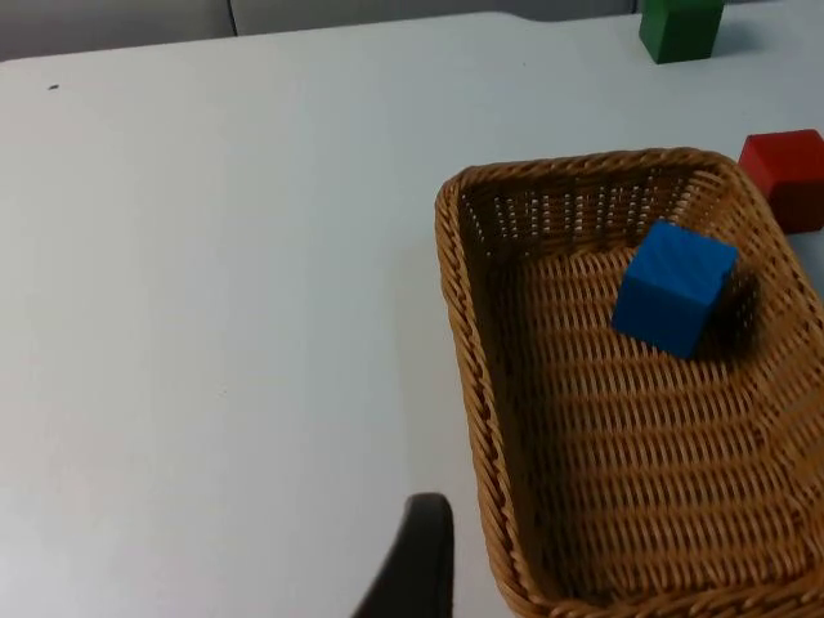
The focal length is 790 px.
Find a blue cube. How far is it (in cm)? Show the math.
Location: (679, 269)
Endpoints: (645, 342), (696, 233)
Span in pixels = √((696 - 645)² + (342 - 233)²) = 120 px
Actual span ≈ 7.0 cm
Depth = focal length × actual span / span in pixels = 790 × 7.0 / 120 = 46.1 cm
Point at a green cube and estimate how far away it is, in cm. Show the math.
Location: (679, 28)
Endpoints: (640, 32), (716, 32)
Span in pixels = 716 - 640 = 76 px
Actual span ≈ 6.4 cm
Depth = focal length × actual span / span in pixels = 790 × 6.4 / 76 = 66.5 cm
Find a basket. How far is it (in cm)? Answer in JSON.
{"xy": [650, 482], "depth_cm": 42.5}
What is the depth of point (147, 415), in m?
0.473
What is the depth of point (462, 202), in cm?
49.4
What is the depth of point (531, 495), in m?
0.422
